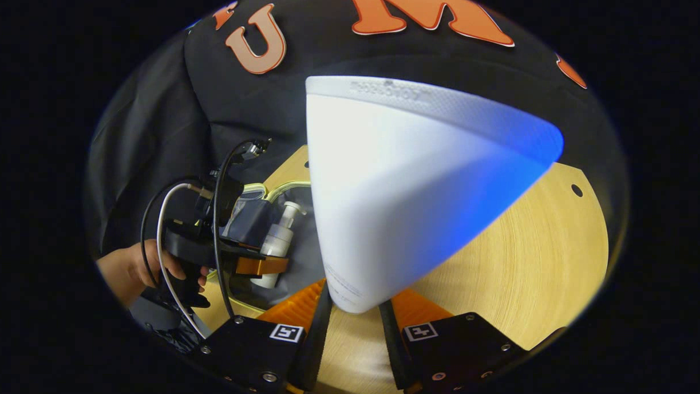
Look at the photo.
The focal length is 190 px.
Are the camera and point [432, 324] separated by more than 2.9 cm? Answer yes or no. yes
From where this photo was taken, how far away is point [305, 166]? 60.2 cm
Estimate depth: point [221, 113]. 68.5 cm
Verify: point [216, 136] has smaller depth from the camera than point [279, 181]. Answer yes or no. no
